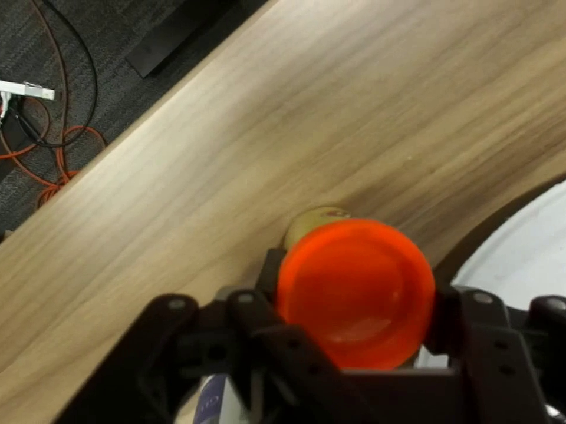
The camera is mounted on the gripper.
- Which one is closer up, the spot at pixel (372, 166) or the yellow Play-Doh tub near (350, 276)?
- The yellow Play-Doh tub near (350, 276)
- Which one is closer up, the spot at pixel (506, 318) or the spot at pixel (28, 305)?
- The spot at pixel (506, 318)
- Which one is closer up, the spot at pixel (312, 372) or the spot at pixel (340, 306)?
- The spot at pixel (312, 372)
- Which one is closer up, the spot at pixel (142, 73) or the spot at pixel (6, 354)?
- The spot at pixel (6, 354)
- How much distance lies between the spot at pixel (142, 73) and the yellow Play-Doh tub near (350, 276), point to point?
- 112.8 cm
- Estimate the real-world distance between the spot at pixel (312, 372) and the spot at pixel (340, 306).
- 5.3 cm
- What's the spatial distance between the spot at pixel (28, 305) and the spot at pixel (372, 166)?
- 16.7 cm
